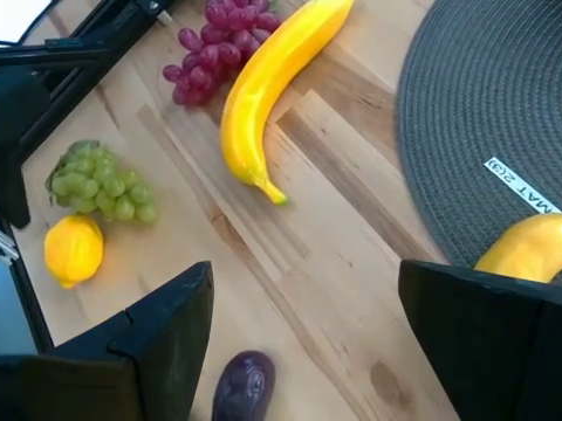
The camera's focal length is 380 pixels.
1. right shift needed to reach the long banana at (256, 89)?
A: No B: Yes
A: No
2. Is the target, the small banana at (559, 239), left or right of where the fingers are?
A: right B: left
A: right
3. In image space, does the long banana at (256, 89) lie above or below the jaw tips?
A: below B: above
B: above
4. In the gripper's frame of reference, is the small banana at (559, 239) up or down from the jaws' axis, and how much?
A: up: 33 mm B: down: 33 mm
B: down: 33 mm
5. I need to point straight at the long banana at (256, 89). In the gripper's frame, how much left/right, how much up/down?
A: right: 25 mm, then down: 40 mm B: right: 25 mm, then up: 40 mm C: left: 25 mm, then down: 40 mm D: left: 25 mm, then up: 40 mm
D: left: 25 mm, then up: 40 mm
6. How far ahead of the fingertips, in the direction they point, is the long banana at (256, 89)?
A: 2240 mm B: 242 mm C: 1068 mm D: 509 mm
B: 242 mm
